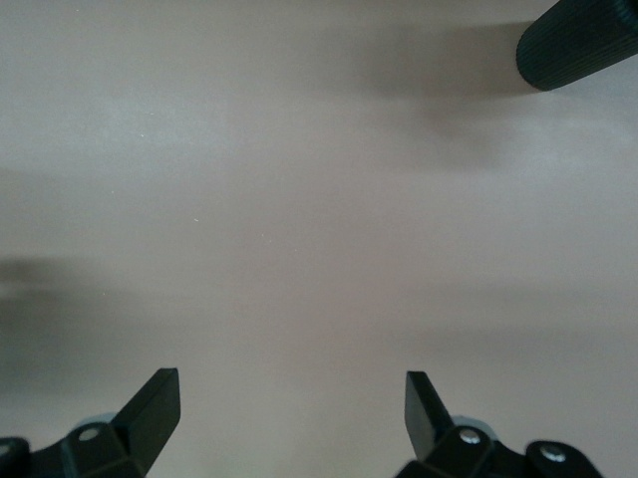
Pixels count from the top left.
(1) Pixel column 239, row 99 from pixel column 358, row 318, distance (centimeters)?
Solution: About 37 cm apart.
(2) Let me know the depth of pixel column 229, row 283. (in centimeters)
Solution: 59 cm.
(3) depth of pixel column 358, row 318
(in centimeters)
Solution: Estimated at 59 cm.
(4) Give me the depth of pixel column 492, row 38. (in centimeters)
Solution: It's roughly 53 cm from the lens.
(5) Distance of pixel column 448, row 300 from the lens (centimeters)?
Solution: 58 cm.
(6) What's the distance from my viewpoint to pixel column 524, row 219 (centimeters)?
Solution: Close to 56 cm.
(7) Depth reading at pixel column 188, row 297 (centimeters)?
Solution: 59 cm, roughly.
